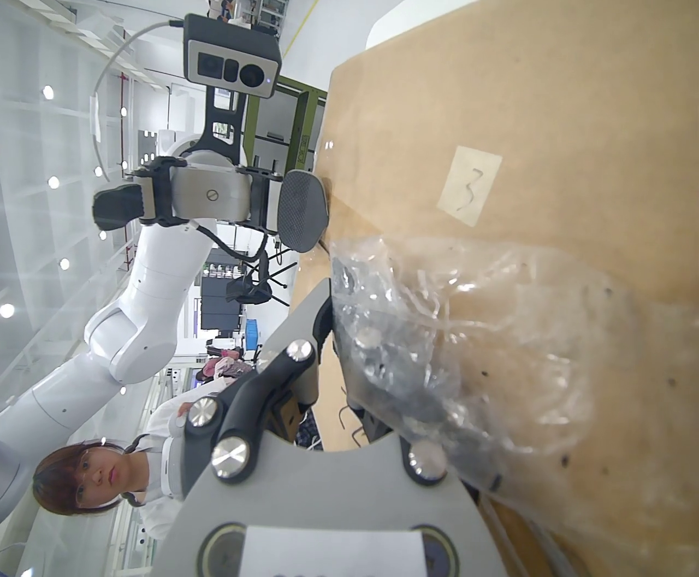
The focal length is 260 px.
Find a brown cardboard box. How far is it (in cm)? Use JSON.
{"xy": [539, 123], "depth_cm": 5.7}
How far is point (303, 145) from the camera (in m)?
1.545
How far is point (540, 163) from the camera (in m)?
0.058
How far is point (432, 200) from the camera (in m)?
0.091
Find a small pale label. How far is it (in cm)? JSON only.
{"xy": [474, 169], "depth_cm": 7.5}
